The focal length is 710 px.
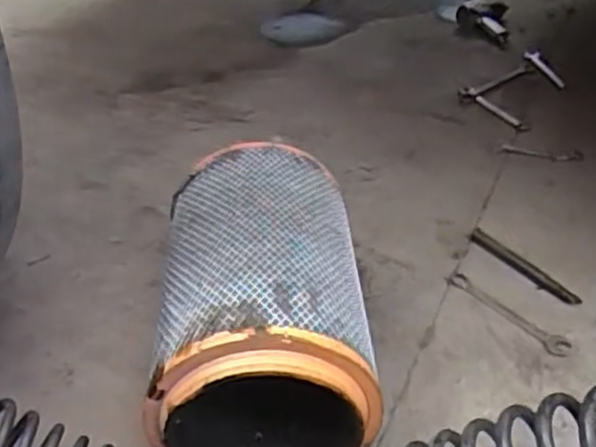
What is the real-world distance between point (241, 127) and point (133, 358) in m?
0.809

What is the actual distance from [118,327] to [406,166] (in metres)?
0.693

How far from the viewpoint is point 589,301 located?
1.163 metres

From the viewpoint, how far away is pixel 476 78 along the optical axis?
1822 millimetres

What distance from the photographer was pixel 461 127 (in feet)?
5.148

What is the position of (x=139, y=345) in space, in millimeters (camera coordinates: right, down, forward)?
(-248, 191, 1099)

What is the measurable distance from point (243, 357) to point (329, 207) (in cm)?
31.6

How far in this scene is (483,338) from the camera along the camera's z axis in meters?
1.111

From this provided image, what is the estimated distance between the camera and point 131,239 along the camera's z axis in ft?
4.422

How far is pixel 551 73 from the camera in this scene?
182.7 centimetres

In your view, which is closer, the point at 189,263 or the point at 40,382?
the point at 189,263

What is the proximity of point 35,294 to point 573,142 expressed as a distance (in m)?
1.128

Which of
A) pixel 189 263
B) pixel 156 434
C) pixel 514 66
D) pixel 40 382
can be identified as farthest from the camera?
pixel 514 66

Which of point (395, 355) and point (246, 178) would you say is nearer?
point (246, 178)

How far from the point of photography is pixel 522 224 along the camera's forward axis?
1335mm

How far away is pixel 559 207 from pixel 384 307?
1.433 ft

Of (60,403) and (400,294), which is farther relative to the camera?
(400,294)

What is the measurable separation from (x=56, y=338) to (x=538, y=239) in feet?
2.830

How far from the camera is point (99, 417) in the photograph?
1.073 metres

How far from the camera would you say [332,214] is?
39.03 inches

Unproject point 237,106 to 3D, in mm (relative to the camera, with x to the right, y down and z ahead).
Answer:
(-153, -296, 1791)

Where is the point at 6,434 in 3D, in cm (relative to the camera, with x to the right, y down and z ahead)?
(-31.6, 22.8, 75.8)

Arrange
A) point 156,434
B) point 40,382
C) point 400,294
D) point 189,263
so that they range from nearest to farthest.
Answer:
point 156,434, point 189,263, point 40,382, point 400,294
